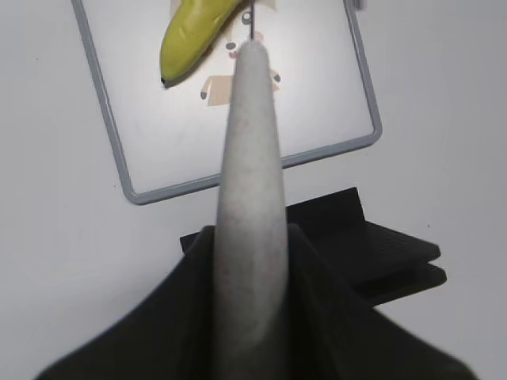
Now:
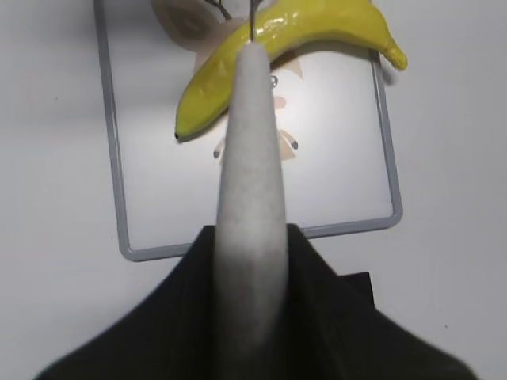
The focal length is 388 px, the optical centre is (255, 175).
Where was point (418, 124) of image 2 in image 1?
[389, 46]
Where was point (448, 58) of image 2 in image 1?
out of view
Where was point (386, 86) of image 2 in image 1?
[356, 11]
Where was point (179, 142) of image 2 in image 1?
[166, 87]
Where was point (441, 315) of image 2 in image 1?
[423, 218]
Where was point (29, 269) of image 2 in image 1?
[41, 224]
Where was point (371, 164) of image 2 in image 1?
[349, 88]
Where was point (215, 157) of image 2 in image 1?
[203, 98]
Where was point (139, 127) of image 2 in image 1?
[125, 76]
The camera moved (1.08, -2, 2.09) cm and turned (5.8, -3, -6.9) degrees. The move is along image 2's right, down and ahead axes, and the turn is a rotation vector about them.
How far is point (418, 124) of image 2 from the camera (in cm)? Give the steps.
Same point in image 1: (389, 46)
Lens distortion: small
With the camera's turn undone = (389, 46) rotated by (-5.8, 3, 6.9) degrees = (421, 104)
Parallax in y = 104 - 124 = -20 px
Pixels from centre = 104 - 175 = -71 px
Depth = (focal length * move down - pixels from centre * move ahead) / parallax = (388 * (-2) - (-71) * 2.09) / (-20) = (-776 - (-148.39)) / (-20) = -627.61 / (-20) = 31.4 cm
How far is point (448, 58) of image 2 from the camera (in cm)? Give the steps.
Same point in image 1: out of view, so can't triangulate
Depth: about 32.0 cm
